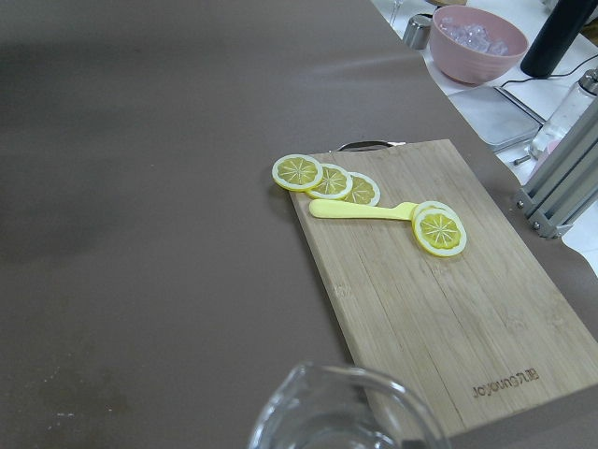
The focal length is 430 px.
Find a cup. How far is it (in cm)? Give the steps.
Location: (331, 407)
Opposite edges: (264, 405), (426, 405)
Size in pixels = 426 - 264 = 162 px
True size ≈ 13.1 cm
Distance from the camera = focal length · true size / size in pixels = 430 · 13.1 / 162 = 34.8 cm
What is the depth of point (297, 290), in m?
0.424
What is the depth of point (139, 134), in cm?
52.5
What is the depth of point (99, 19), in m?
0.668
